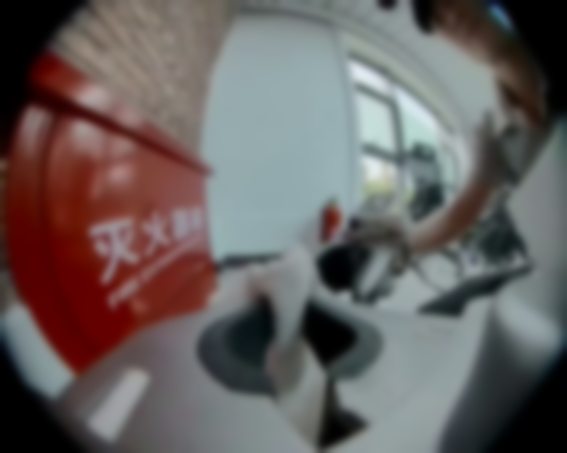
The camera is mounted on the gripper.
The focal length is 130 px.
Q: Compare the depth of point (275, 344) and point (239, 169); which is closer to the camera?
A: point (275, 344)
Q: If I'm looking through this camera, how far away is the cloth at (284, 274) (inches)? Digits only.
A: 3.7
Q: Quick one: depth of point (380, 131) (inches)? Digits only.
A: 47.1
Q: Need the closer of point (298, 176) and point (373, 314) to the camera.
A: point (373, 314)
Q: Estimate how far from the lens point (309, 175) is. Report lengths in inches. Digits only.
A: 33.9
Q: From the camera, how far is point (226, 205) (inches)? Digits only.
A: 31.4
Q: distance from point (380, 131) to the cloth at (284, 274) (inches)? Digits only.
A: 78.3
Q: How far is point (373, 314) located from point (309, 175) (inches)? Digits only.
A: 35.6
